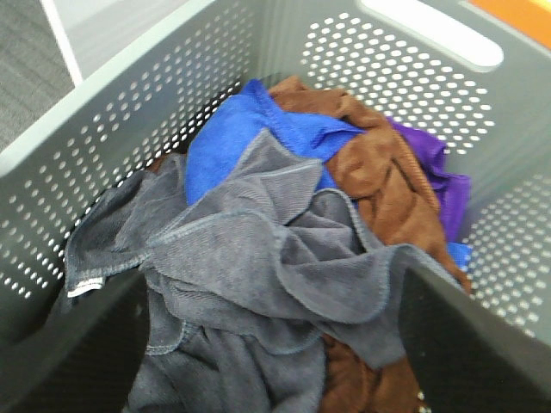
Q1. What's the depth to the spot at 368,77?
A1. Around 15.0 inches.

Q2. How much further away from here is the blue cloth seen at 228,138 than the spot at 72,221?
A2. Around 2.0 inches.

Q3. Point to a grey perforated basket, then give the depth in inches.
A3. 104,146, 10.4 inches

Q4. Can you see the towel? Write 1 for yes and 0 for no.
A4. 1

